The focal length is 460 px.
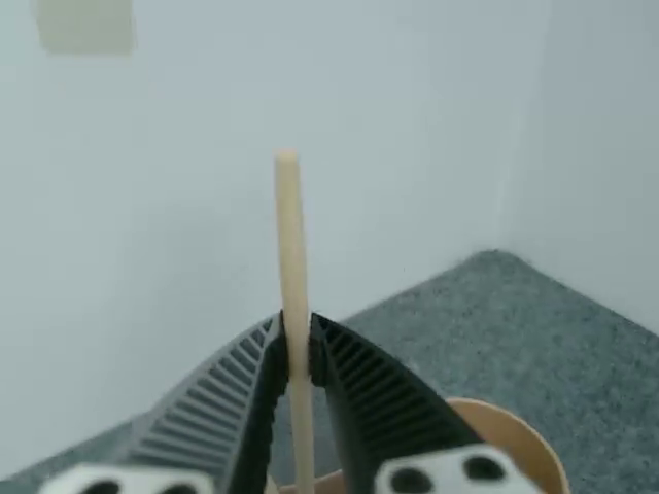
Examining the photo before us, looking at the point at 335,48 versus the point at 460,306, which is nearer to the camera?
the point at 335,48

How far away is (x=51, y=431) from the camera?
16.25 inches

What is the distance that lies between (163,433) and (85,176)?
0.302 meters

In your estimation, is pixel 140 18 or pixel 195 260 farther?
pixel 195 260

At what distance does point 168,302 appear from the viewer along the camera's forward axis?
42.6 centimetres

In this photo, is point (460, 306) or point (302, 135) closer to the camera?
point (302, 135)

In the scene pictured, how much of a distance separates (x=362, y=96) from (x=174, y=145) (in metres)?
0.190

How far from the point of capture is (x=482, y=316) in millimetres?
595

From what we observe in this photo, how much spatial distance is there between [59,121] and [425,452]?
326 mm

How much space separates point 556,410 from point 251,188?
0.374m

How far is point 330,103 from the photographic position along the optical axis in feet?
1.423

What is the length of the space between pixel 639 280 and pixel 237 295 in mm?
486

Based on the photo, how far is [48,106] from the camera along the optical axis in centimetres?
30.4

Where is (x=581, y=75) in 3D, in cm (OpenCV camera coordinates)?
(29.8, -20.2, 54.7)

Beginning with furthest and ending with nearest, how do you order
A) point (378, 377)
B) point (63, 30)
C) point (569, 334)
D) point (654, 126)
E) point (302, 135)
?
point (569, 334), point (654, 126), point (302, 135), point (63, 30), point (378, 377)

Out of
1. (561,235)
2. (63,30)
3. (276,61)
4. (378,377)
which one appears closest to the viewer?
(378,377)

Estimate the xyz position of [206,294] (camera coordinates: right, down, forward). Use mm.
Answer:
(-116, 46, 448)

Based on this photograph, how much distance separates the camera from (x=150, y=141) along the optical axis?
1.156 ft

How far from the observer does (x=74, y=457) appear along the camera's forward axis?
1.372ft

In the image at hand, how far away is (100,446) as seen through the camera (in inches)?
16.88

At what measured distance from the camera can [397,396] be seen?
94 millimetres

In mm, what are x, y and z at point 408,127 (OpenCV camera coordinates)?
(88, -131, 507)

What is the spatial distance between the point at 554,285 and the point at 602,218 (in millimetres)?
117
